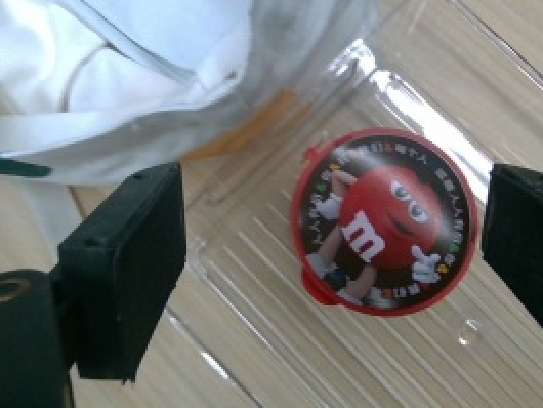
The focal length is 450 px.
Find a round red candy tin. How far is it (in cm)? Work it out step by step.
Location: (384, 208)
Edges: (384, 128), (384, 314)
Span in the image = 314 − 128 = 186 px
Physical span ≈ 6.3 cm
Distance from the camera = focal length × physical span ÷ span in the image = 450 × 6.3 ÷ 186 = 15.2 cm
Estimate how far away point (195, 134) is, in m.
0.151
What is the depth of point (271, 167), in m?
0.235
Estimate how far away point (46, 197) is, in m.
0.227
